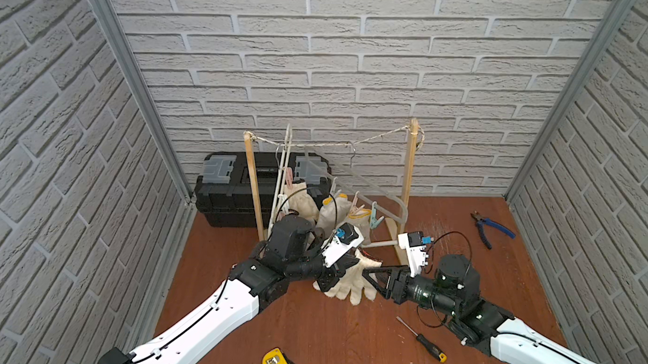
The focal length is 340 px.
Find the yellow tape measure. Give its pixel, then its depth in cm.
(275, 361), 83.3 cm
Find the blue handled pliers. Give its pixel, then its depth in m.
(481, 222), 1.147 m
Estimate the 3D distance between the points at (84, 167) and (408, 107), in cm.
84.7
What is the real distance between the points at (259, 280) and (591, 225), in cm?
85.9
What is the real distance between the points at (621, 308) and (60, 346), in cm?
122.8
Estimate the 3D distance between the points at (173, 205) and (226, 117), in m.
0.381
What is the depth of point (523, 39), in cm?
85.4
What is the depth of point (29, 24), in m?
0.604
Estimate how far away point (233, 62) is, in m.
0.905
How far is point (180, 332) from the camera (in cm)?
46.1
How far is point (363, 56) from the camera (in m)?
0.891
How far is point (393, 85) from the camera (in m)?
0.953
